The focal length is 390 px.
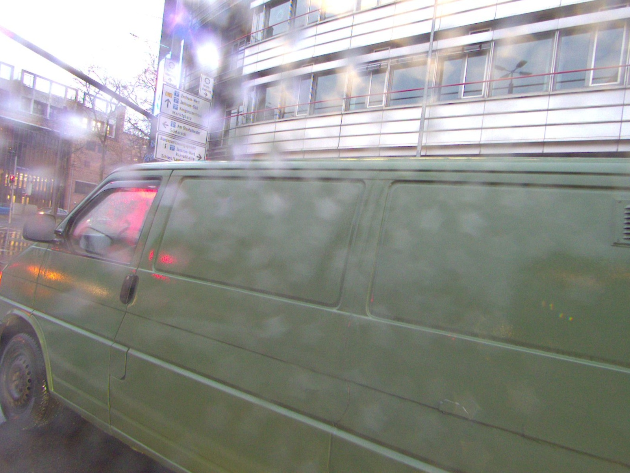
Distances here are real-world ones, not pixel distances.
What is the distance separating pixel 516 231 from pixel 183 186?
1.66 m

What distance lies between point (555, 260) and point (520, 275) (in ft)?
0.35

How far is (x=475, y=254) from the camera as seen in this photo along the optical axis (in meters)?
1.20

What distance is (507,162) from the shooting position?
1403 millimetres

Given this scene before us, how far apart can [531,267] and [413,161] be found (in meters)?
0.59

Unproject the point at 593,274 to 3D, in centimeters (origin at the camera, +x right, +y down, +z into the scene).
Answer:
(77, 10, 107)

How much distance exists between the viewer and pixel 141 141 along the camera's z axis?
49.9 feet

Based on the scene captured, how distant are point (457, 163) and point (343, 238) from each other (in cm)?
49

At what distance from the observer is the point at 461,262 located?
1.22 m

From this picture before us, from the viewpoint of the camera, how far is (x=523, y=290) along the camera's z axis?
124cm

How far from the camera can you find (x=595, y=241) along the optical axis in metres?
1.09

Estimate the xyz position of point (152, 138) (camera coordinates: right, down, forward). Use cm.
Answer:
(-635, -369, 1530)

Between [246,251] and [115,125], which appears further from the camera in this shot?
[115,125]

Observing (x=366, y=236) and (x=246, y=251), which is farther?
(x=246, y=251)

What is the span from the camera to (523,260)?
1.28 meters

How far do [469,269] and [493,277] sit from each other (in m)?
0.14

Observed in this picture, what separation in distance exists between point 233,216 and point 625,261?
148 cm

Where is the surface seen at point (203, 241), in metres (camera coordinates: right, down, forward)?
(-0.55, 0.02, 1.92)

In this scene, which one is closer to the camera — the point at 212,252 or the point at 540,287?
the point at 540,287

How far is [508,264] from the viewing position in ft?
3.85

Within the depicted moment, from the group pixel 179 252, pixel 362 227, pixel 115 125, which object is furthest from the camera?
pixel 115 125

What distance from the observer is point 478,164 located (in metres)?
1.40

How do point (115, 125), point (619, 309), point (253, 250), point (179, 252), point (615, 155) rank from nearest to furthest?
point (619, 309) → point (615, 155) → point (253, 250) → point (179, 252) → point (115, 125)
